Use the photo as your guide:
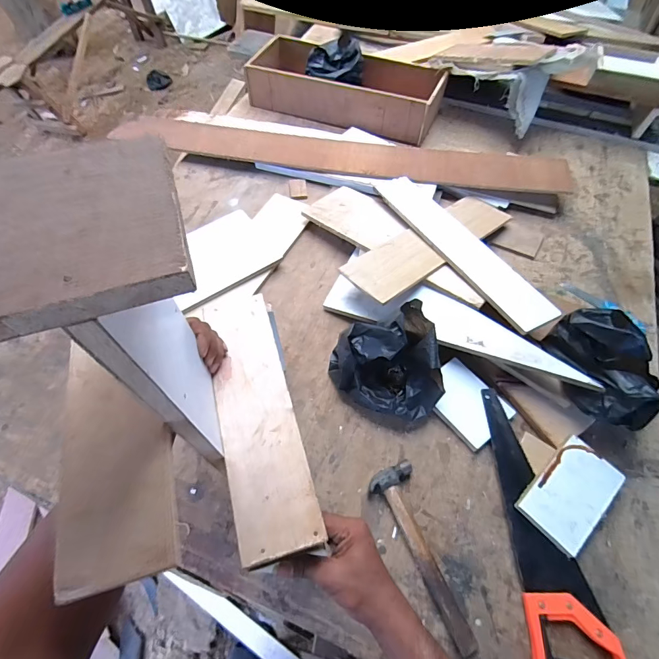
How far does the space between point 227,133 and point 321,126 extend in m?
0.285

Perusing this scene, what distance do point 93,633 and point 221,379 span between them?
0.260m

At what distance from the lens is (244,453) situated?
435 millimetres

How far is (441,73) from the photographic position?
107.7 centimetres

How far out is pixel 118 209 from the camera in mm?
219

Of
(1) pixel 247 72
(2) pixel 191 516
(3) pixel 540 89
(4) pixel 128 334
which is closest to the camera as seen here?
(4) pixel 128 334

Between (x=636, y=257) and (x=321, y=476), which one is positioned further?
(x=636, y=257)

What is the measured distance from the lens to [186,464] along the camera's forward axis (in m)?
0.639

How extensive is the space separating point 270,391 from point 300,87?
3.339 ft

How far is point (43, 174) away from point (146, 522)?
24.2 cm

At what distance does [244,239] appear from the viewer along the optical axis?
883mm

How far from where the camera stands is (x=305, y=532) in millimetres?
391

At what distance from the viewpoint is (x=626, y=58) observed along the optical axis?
41.02 inches

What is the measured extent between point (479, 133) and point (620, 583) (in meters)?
1.138

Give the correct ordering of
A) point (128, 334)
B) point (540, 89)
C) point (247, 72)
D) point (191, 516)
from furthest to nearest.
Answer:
1. point (247, 72)
2. point (540, 89)
3. point (191, 516)
4. point (128, 334)

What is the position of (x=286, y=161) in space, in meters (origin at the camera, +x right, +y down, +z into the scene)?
(-0.114, -0.451, 1.023)

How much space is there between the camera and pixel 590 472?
2.008ft

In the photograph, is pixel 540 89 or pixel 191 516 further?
pixel 540 89

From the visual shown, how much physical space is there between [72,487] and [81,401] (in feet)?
0.239

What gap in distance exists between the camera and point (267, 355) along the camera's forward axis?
1.665 feet

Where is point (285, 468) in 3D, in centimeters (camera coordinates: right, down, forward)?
(-4.9, 15.5, 42.6)

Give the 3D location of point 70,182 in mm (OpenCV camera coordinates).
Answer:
(-158, -90, 233)

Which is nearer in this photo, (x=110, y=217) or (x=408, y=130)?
(x=110, y=217)
